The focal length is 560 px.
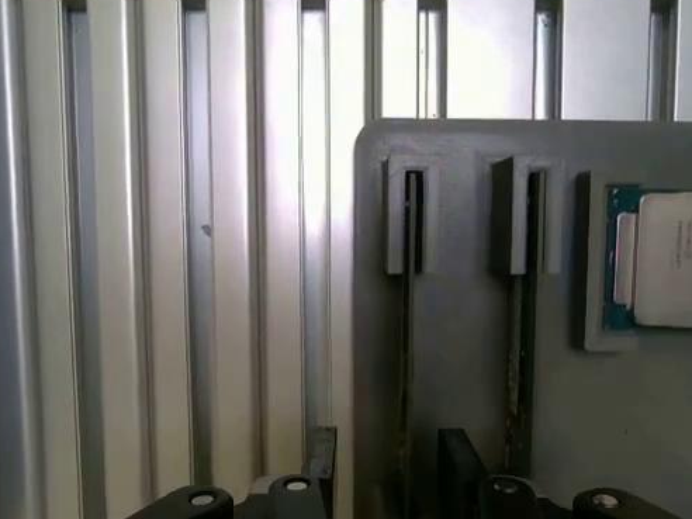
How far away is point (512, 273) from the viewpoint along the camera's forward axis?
6.49 inches

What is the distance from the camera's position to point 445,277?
0.605ft

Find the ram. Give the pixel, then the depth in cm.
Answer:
(407, 359), 18.4 cm

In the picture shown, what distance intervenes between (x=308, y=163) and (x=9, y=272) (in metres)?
0.112

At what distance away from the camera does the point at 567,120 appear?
185 millimetres

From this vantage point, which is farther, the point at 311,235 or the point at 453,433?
the point at 311,235

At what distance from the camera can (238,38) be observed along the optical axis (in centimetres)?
19.1

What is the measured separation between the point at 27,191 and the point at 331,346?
11.9 cm

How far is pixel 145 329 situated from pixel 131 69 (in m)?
0.090

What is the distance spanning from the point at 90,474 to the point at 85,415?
0.022 m

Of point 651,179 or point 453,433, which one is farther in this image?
point 651,179

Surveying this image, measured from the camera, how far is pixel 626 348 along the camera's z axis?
0.176m

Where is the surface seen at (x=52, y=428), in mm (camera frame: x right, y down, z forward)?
(-105, 61, 195)

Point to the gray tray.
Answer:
(684,426)

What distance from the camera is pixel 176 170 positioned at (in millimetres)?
193

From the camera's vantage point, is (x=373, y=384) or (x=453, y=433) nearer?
(x=453, y=433)

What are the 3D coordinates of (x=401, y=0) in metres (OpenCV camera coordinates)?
(0.019, -0.088, 0.191)

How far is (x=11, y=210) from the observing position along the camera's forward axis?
7.56 inches

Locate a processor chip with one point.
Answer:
(691, 258)

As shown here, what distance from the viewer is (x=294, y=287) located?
0.637ft
